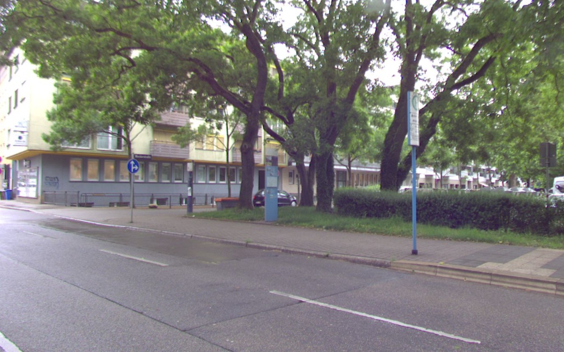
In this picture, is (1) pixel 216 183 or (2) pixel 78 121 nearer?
(2) pixel 78 121

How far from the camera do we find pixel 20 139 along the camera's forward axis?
31.7 m

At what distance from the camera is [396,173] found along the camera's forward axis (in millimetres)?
21371

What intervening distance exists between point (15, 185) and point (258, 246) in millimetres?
38467

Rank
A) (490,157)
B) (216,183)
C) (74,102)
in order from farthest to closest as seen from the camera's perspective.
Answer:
(216,183), (74,102), (490,157)

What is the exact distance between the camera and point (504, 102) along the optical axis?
2403 cm

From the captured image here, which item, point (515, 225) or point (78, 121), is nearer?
point (515, 225)

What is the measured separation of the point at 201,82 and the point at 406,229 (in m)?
14.7

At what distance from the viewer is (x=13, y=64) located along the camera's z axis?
645 inches

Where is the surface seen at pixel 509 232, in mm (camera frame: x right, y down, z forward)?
(6199, 1510, 11398)

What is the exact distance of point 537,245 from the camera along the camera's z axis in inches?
380

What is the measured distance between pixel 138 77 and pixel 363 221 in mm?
16090

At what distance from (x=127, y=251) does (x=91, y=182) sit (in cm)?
2798

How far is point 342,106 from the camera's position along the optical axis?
17.7m

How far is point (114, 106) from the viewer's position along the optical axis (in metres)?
25.1

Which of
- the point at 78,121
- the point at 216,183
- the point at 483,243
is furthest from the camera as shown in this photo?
the point at 216,183

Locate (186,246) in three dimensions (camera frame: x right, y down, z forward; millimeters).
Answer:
(-2517, 1824, 11838)

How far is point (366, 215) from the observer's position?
49.5 feet

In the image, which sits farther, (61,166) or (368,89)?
(61,166)

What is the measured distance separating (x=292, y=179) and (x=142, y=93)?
99.2 feet

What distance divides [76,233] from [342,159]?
120 feet

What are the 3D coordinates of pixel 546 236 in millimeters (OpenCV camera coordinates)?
(7240, 1630, 11381)

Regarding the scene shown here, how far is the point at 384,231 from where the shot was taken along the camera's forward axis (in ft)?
41.7
